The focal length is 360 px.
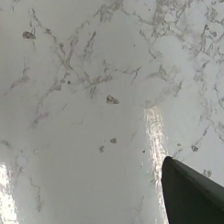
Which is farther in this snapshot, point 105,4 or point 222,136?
point 222,136

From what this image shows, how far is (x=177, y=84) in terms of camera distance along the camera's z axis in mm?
312

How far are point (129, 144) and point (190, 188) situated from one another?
0.19 m

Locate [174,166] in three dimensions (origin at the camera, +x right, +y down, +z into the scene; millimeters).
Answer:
(23, 21, 139)

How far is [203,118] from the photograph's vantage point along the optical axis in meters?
0.32

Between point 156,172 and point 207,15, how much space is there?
0.14m

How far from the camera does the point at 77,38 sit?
0.961 ft

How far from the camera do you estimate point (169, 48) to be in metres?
0.31

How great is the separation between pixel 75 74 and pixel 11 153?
0.08 meters

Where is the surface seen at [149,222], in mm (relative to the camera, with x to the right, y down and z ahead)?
(31, 95, 312)

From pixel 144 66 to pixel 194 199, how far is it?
200 millimetres

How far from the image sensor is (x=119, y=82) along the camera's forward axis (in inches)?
11.88

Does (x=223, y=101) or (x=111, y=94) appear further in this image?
(x=223, y=101)

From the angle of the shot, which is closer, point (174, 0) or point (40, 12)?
point (40, 12)

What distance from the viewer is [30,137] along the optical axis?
0.945 feet

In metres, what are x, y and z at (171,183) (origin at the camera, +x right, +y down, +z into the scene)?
(0.022, 0.027, 0.141)

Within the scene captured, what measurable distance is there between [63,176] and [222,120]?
5.66 inches

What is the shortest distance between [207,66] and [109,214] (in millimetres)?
150

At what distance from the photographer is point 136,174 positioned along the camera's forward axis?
30.8 cm

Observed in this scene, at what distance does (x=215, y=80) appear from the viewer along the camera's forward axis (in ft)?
1.05

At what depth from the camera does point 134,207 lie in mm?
309
